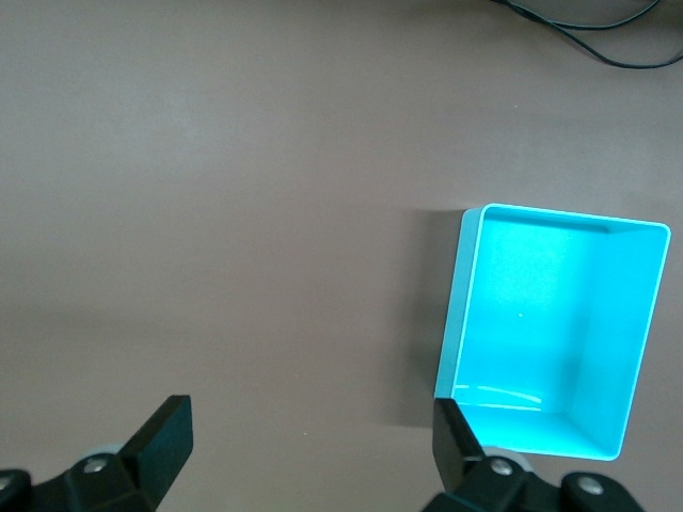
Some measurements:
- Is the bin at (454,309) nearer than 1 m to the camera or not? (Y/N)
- Y
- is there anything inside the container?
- no, it looks empty.
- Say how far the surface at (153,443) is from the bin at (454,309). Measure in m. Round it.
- 0.51 m
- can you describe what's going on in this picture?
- a camera looks down at a plain grey-brown surface with a bright blue rectangular container on the right. two black gripper fingers poke in from the bottom edge, one of them right by the container. a dark cable runs across the top right corner.
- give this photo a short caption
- a robot gripper reaching toward a blue bin on a plain surface.
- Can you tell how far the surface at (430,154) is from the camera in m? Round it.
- 0.58 m
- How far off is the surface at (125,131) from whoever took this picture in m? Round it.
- 0.57 m
